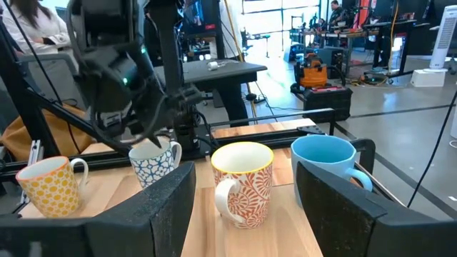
<question>Suppose the lens is sharp at the distance of the white handle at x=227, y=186. Is the blue-flowered mug at x=154, y=160 blurry from being in front of the focus or behind the focus?</question>
<answer>Behind the focus.</answer>
<question>If this image were projected onto a thin translucent screen, which side of the white handle would the blue-flowered mug at x=154, y=160 seem to be on, left or right, to someone standing beside the projector?</question>
<answer>Left.</answer>
<question>Judging sizes from this photo as if everything were the same distance away, would you overestimate or underestimate the size of the white handle relative to the blue-flowered mug at x=154, y=160?</question>
<answer>Overestimate.</answer>
<question>If the aim is to nudge the white handle so it ends up further from the blue-flowered mug at x=154, y=160, should the gripper contact the white handle on its left or right side from the camera's perspective?</question>
<answer>Left.</answer>
